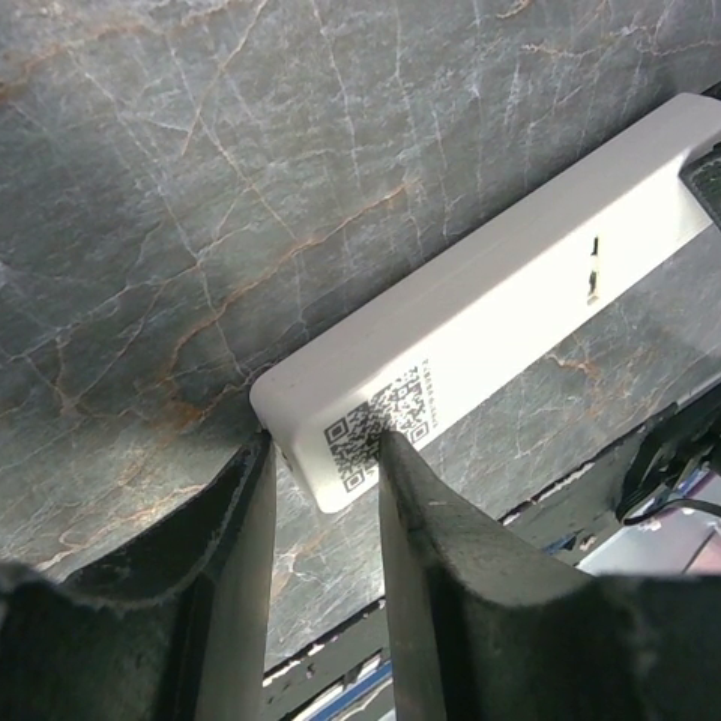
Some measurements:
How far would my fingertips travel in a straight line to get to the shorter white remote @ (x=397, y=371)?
Looks like 26 mm.
